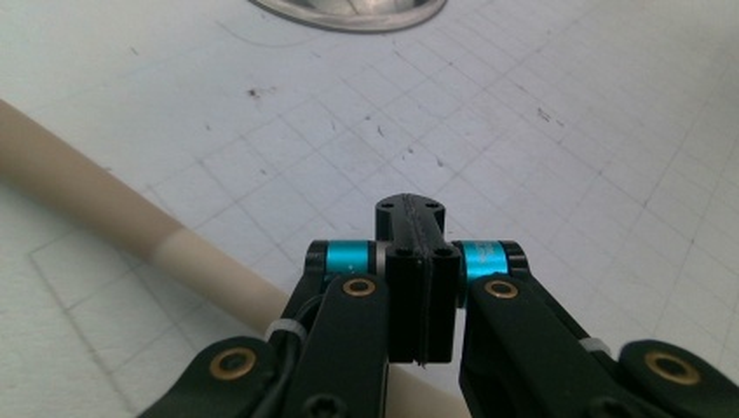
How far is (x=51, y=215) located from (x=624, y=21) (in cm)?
35.2

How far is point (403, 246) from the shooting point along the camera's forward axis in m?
0.076

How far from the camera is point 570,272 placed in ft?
0.492

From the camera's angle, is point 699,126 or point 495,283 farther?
point 699,126

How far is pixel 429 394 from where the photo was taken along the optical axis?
4.09 inches

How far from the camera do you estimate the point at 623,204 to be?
175 millimetres

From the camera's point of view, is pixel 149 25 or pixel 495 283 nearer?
pixel 495 283

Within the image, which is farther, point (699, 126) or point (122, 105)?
point (699, 126)

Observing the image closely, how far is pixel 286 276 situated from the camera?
0.129 m

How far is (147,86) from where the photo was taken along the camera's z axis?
0.161m

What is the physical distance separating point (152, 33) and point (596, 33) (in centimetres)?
27.0

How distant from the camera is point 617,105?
0.214 metres

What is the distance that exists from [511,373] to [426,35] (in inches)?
8.06

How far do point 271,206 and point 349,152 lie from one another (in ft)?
0.137

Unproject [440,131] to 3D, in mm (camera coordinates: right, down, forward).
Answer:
(33, -36, 178)

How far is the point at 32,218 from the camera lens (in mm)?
124

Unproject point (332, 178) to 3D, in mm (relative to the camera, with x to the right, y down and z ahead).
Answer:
(-15, -12, 153)
